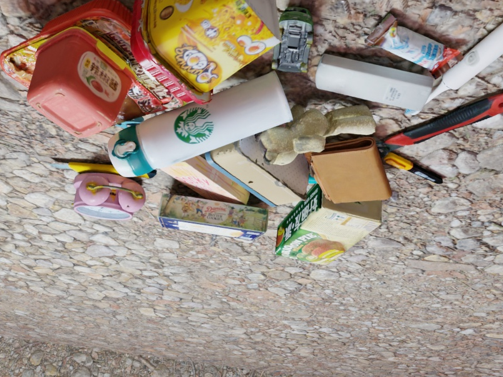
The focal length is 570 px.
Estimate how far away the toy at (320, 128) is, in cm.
74.1
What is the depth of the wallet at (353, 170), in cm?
85.2
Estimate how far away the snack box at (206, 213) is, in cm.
102.0
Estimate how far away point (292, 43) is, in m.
0.622
